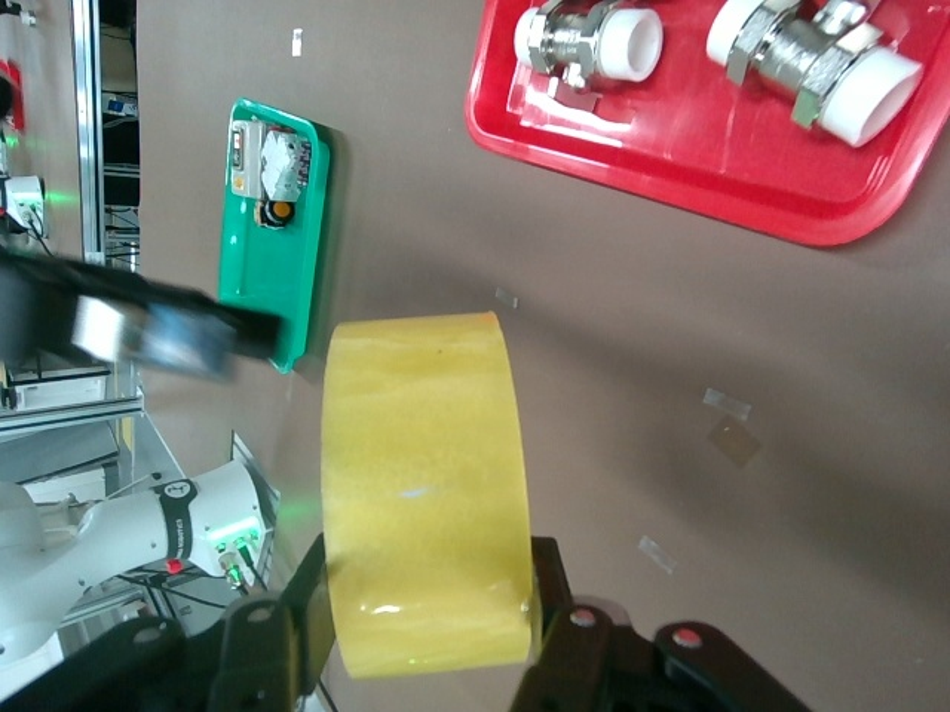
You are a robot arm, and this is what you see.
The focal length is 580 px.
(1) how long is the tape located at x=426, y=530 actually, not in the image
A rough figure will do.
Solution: Approximately 4 in
